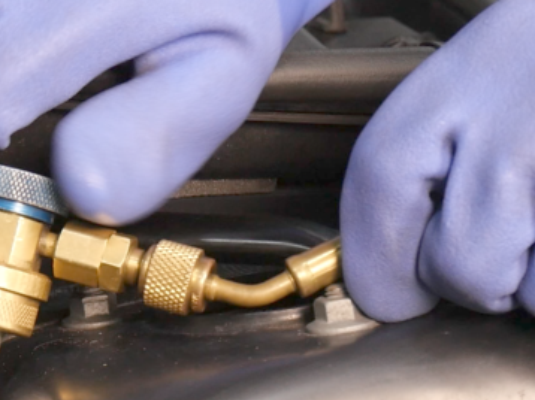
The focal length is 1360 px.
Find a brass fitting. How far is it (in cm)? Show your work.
Position in the image: (178, 270)
Edge pixels: (41, 252), (336, 279)
Span in the image = √((336 - 41)² + (279 - 252)²) = 296 px
Real span ≈ 6.3 cm
Depth = focal length · real span / span in the image = 1360 · 6.3 / 296 = 28.9 cm
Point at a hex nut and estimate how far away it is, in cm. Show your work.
Position in the image: (338, 317)
Edge pixels: (314, 315), (378, 324)
Span in the image = √((378 - 314)² + (324 - 315)²) = 65 px
Real span ≈ 1.4 cm
Depth = focal length · real span / span in the image = 1360 · 1.4 / 65 = 29.3 cm
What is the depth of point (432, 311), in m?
0.301
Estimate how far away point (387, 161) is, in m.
0.277
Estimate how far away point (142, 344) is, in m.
0.306
